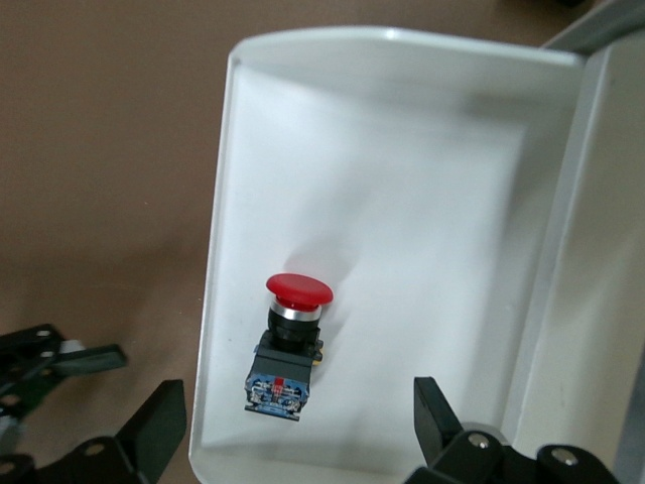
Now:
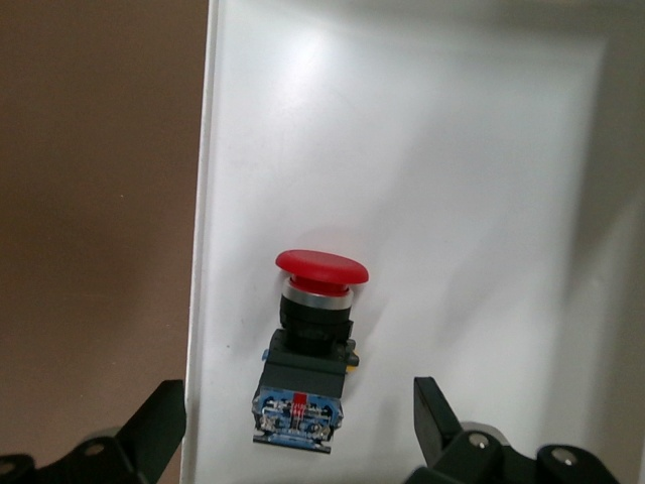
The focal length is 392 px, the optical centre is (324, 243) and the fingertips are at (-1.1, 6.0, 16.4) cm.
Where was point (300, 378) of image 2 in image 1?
[280, 367]
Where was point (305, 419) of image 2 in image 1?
[282, 396]
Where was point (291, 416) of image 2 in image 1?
[272, 394]
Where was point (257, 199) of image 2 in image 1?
[256, 232]
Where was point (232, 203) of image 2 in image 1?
[237, 234]
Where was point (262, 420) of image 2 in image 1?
[251, 395]
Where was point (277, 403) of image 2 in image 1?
[263, 384]
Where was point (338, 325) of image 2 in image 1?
[308, 331]
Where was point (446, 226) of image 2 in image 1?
[397, 259]
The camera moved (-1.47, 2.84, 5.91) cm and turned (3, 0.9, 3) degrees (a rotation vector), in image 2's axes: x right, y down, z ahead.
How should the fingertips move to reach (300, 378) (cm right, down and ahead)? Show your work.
Match in image 1: (280, 367)
Lens distortion: small
Corrected for the turn = (280, 367) rotated by (-3, -0.9, -3) degrees = (280, 393)
Parallax in x = 280 - 300 = -20 px
Pixels from centre = 280 - 324 = -44 px
Depth = (focal length * move right - pixels from centre * move ahead) / parallax = (392 * (-1.47) - (-44) * 5.91) / (-20) = (-576.24 - (-260.04)) / (-20) = -316.2 / (-20) = 15.8 cm
Right of the camera = (x - centre x) * depth / focal length = (300 - 324) * 15.8 / 392 = -1.0 cm
Down from the camera = (y - centre y) * depth / focal length = (378 - 243) * 15.8 / 392 = 5.4 cm
From the fingertips = (right, down, depth) - fingertips = (-1.0, 5.4, 15.8) - (-1.1, 6.0, 16.4) = (0.1, -0.6, -0.6) cm
If I closed now, would that point be between the fingertips? yes
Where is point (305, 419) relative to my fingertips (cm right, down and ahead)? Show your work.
Match in image 1: (282, 396)
Lens distortion: small
Corrected for the turn = (282, 396) rotated by (-3, -0.9, -3) degrees = (284, 423)
Parallax in x = 284 - 305 = -21 px
Pixels from centre = 284 - 324 = -40 px
Depth = (focal length * move right - pixels from centre * move ahead) / parallax = (392 * (-1.47) - (-40) * 5.91) / (-21) = (-576.24 - (-236.4)) / (-21) = -339.84 / (-21) = 16.2 cm
Right of the camera = (x - centre x) * depth / focal length = (305 - 324) * 16.2 / 392 = -0.8 cm
Down from the camera = (y - centre y) * depth / focal length = (419 - 243) * 16.2 / 392 = 7.3 cm
From the fingertips = (right, down, depth) - fingertips = (-0.8, 7.3, 16.2) - (-1.1, 6.0, 16.4) = (0.3, 1.3, -0.2) cm
If I closed now, would that point be between the fingertips? maybe
